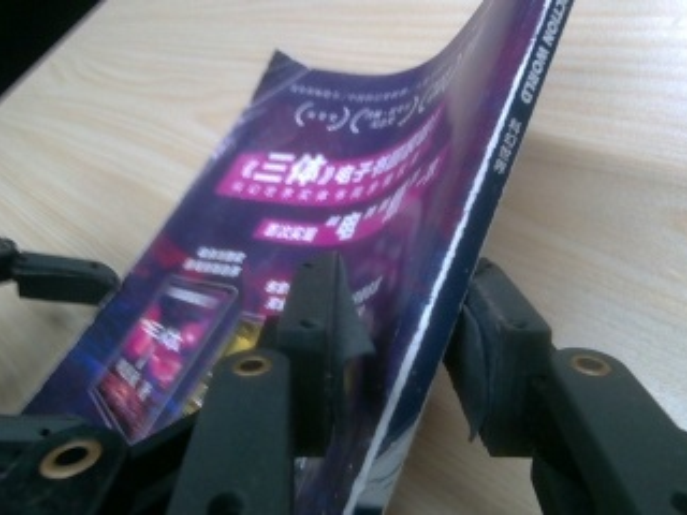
In terms of distance to the camera, between the point at (524, 445) and the point at (99, 284) the larger belongs to the point at (99, 284).
The camera's distance to the point at (121, 110) is greater than its distance to the point at (254, 82) by 4.9 centimetres.
From where the picture was taken, the point at (28, 363) is about 22.6 centimetres away.
The depth at the point at (71, 352) is 20.4 centimetres.
